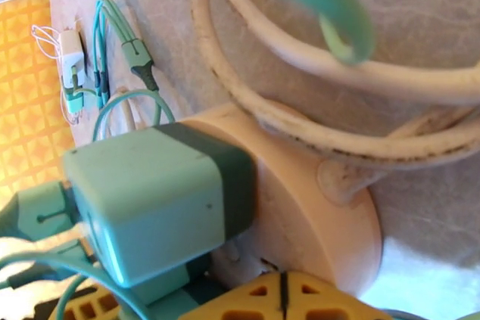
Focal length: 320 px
If the round socket at [312, 206] and the green plug at [147, 199] were both pushed rightward across the camera's view, which of the green plug at [147, 199] or the round socket at [312, 206] would be in the lead? -> the round socket
A curtain drawn sideways across the camera's view hides the green plug at [147, 199] sooner than the round socket at [312, 206]. Was it drawn from the right or left? -> left
